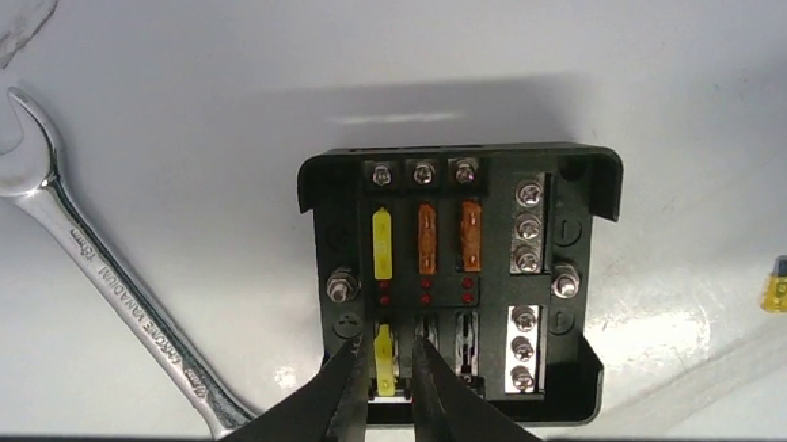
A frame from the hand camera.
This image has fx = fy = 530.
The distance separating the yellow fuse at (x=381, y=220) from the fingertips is 3.5 centimetres.
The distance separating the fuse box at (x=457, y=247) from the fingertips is 3.9 centimetres.
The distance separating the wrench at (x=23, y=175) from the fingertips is 13.0 centimetres.
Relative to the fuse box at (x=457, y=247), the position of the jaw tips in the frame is lower.
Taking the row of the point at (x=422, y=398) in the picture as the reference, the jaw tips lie above it.
